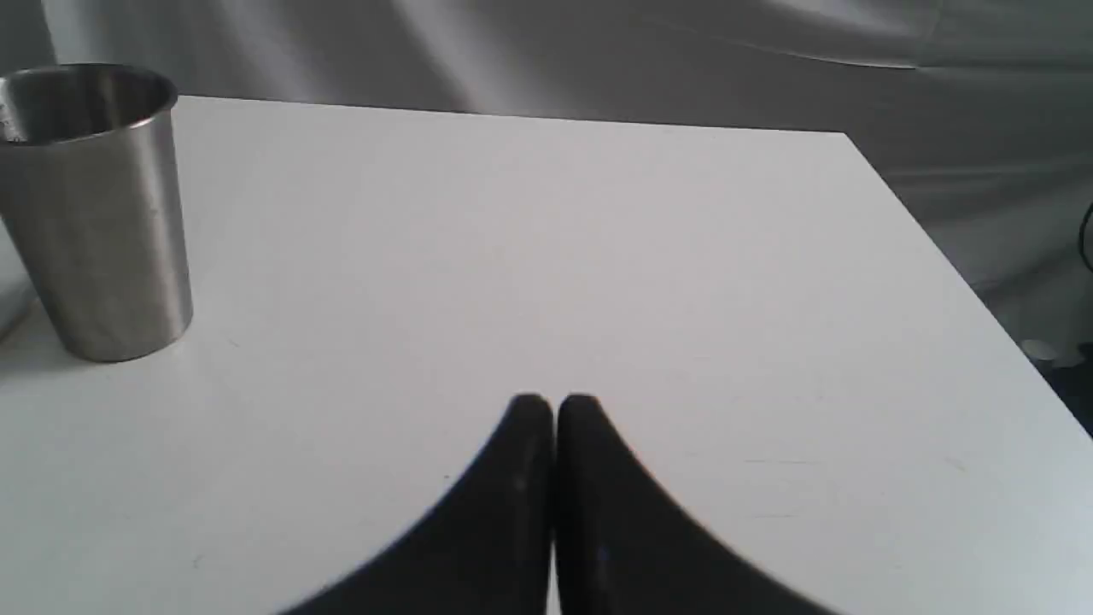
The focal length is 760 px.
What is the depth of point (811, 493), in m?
0.350
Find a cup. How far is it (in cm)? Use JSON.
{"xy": [95, 208], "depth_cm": 31.2}
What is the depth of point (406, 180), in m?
0.556
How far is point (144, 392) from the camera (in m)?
0.352
